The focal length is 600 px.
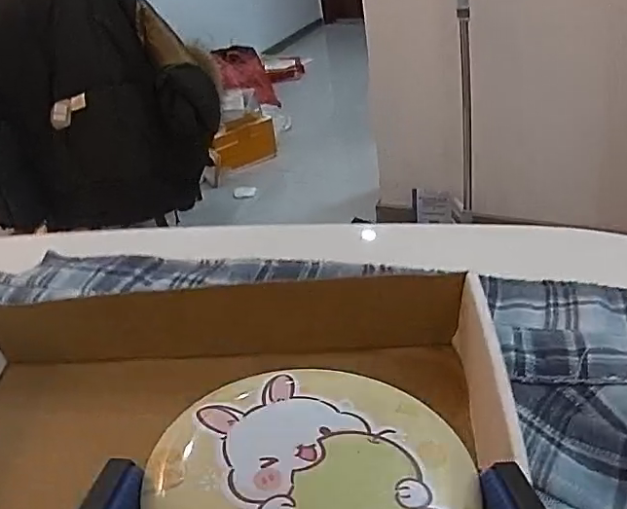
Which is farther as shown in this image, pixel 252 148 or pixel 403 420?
pixel 252 148

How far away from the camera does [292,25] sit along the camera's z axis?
3.779 metres

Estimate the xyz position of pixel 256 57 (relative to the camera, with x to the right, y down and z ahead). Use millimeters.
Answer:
(-262, -925, 2697)

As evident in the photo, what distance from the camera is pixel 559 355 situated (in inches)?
9.29

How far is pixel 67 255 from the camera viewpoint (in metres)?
0.380

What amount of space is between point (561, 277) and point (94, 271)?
0.267m

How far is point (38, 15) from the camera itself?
1.188 metres

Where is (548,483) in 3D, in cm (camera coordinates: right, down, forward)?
(8.5, 8.0, 19.2)

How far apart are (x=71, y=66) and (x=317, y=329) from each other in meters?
1.224

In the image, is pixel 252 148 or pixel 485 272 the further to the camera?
pixel 252 148

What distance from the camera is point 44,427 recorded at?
9.58 inches

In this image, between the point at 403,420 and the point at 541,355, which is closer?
the point at 403,420

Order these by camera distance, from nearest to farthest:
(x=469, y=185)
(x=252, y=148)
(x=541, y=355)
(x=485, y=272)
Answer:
(x=541, y=355), (x=485, y=272), (x=469, y=185), (x=252, y=148)

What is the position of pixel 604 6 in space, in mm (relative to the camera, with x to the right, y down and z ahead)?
(652, -576, 1160)

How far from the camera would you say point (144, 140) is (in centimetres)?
131.9

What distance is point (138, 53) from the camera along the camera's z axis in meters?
1.269

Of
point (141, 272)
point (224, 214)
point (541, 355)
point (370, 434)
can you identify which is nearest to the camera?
point (370, 434)

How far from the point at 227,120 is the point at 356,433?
2078 millimetres

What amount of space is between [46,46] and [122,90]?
0.217 metres

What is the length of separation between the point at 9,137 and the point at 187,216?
76.2 cm

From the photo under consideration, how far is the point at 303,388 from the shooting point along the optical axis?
0.128m

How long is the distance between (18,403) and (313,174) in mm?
1895

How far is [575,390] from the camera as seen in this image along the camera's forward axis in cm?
22.2
